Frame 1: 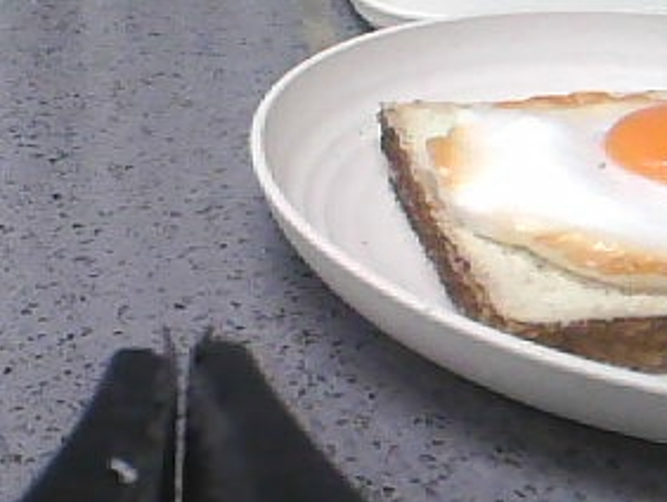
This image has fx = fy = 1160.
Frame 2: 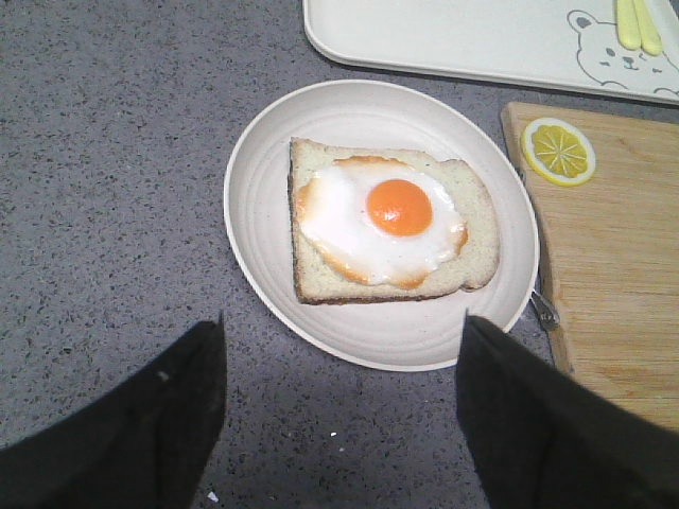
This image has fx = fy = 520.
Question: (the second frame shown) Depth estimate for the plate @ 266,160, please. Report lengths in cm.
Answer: The plate @ 266,160 has a depth from the camera of 33.4 centimetres.

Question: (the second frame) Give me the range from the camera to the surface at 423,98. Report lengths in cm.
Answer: Along the camera's viewing axis, the surface at 423,98 is 36.7 centimetres out.

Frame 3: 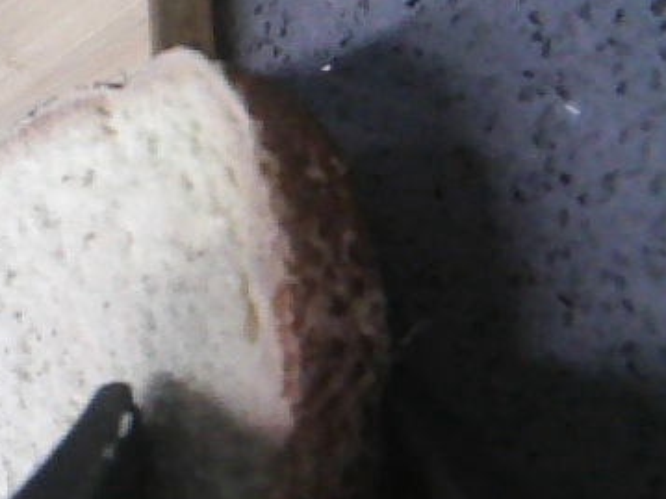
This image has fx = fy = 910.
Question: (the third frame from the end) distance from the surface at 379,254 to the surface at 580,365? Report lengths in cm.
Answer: The real-world distance between the surface at 379,254 and the surface at 580,365 is approximately 8.6 centimetres.

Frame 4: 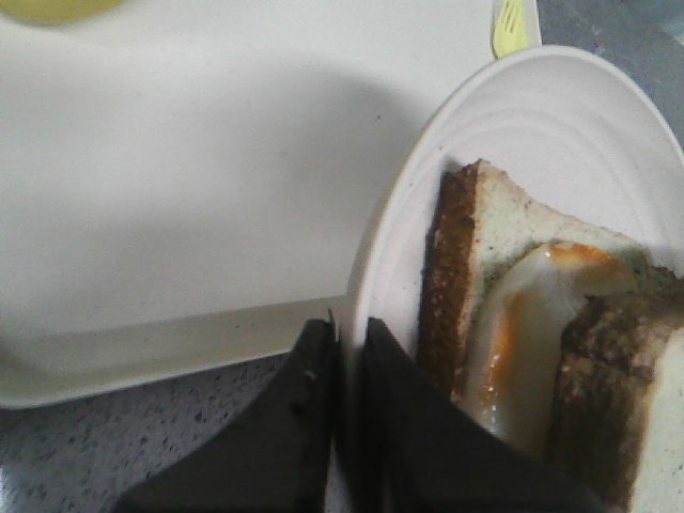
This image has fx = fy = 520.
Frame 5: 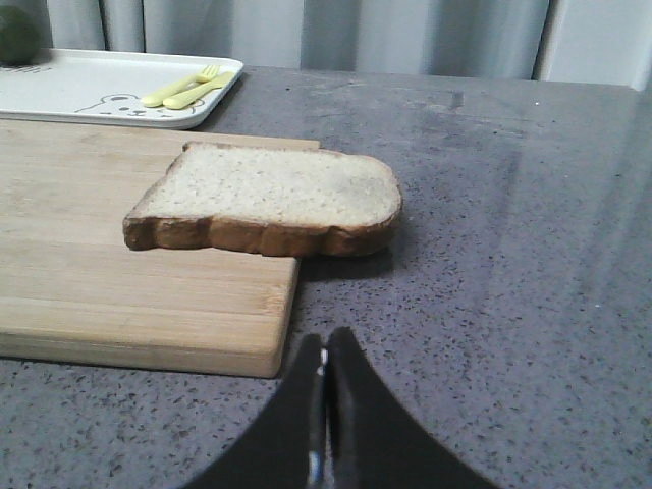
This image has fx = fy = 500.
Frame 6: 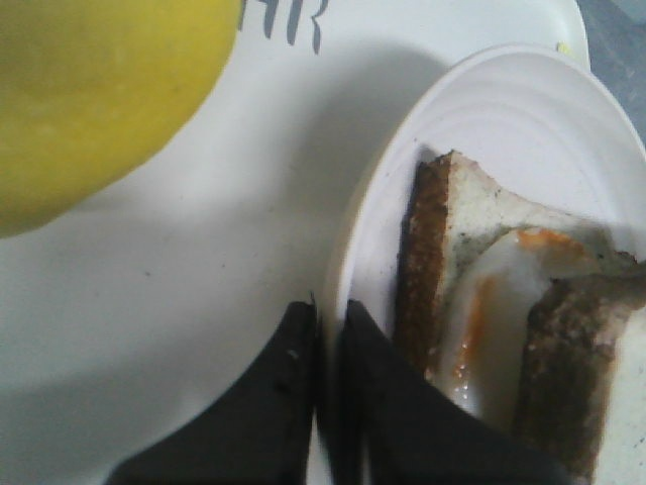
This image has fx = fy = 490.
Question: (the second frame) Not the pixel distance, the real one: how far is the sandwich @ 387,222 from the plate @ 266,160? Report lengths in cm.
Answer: Measured point to point, the sandwich @ 387,222 and the plate @ 266,160 are 8.8 centimetres apart.

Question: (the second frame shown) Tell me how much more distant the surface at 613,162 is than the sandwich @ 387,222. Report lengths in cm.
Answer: Seen from the camera, the surface at 613,162 lies further off than the sandwich @ 387,222 by about 9.5 centimetres.

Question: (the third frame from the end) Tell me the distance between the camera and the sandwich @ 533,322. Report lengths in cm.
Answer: The sandwich @ 533,322 appears at a camera distance of 15.3 centimetres.

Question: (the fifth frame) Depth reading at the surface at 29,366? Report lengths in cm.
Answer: The surface at 29,366 has a depth from the camera of 20.2 centimetres.

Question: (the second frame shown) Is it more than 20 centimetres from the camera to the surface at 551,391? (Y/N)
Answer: N

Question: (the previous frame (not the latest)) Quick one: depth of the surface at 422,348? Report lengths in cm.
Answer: Along the camera's viewing axis, the surface at 422,348 is 21.9 centimetres out.

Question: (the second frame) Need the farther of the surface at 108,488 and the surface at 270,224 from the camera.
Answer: Comparing how far the surface at 108,488 and the surface at 270,224 are from the camera, the farther is the surface at 270,224.

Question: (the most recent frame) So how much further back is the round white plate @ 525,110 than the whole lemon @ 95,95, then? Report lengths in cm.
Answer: Depth-wise, the round white plate @ 525,110 exceeds the whole lemon @ 95,95 by 11.0 centimetres.

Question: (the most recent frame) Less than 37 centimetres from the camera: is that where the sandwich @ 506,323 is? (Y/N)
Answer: Y

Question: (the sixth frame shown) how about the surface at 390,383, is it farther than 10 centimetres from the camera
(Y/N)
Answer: N

